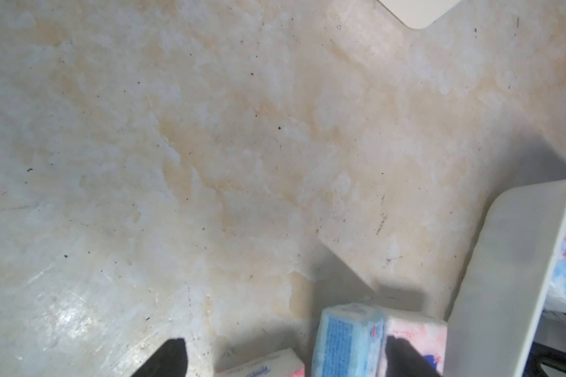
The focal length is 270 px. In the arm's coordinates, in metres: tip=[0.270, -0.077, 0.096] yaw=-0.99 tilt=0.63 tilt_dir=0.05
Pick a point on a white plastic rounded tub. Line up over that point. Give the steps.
White plastic rounded tub: at (500, 302)
Where the gripper would land: (247, 291)
Error right in the image: about 0.165 m
Error up in the image: about -0.010 m
Image right, in the arm's axes = (cos(yaw), sin(yaw)) = (cos(-0.99), sin(-0.99)) = (0.549, -0.836)
Image up, in the arm's axes = (-sin(yaw), cos(yaw)) = (0.836, 0.549)
Move = error right * image right + error up * image up = 0.165 * (0.549, -0.836) + (-0.010) * (0.836, 0.549) = (0.082, -0.143) m
Goal = tip + move = (0.270, -0.077) + (0.082, -0.143) = (0.352, -0.220) m
Distance to move = sqrt(0.082^2 + (-0.143)^2) = 0.165 m
Already lined up (within 0.02 m)? 0.165 >= 0.02, so no
